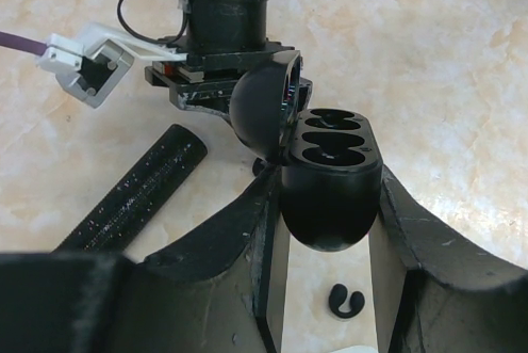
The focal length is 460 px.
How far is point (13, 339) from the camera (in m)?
0.031
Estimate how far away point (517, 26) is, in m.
0.487
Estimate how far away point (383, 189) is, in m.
0.115
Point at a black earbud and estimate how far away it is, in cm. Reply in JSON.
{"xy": [341, 292], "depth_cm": 34.3}
